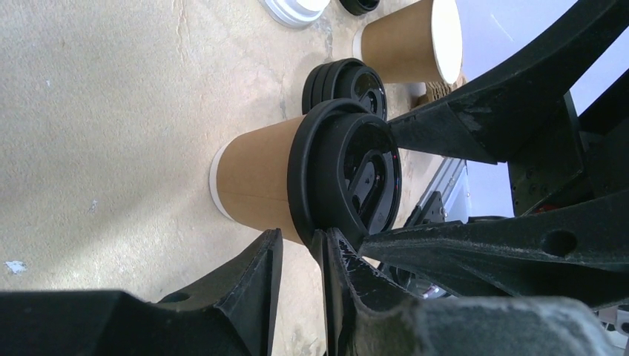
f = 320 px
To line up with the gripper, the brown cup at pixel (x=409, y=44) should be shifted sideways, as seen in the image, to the left.
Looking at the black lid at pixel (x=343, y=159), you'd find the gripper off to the left in this shot.
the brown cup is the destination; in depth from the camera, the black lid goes farther
